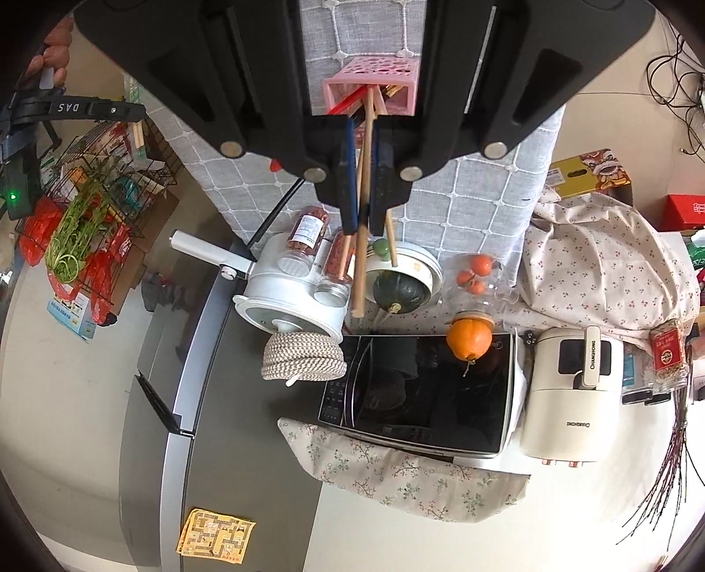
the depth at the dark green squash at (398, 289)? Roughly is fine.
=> 0.49m
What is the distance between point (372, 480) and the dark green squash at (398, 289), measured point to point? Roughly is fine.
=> 0.39m
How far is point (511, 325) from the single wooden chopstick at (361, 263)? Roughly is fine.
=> 0.51m
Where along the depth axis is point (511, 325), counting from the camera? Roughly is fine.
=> 0.52m
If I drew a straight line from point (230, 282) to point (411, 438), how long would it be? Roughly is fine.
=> 0.58m
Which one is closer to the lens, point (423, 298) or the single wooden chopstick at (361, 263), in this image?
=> the single wooden chopstick at (361, 263)
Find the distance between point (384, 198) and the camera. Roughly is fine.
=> 0.09m
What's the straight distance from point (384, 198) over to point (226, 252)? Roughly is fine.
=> 0.51m
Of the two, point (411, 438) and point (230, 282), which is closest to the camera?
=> point (411, 438)
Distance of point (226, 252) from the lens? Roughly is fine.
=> 0.51m
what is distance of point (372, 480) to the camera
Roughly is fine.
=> 0.46m
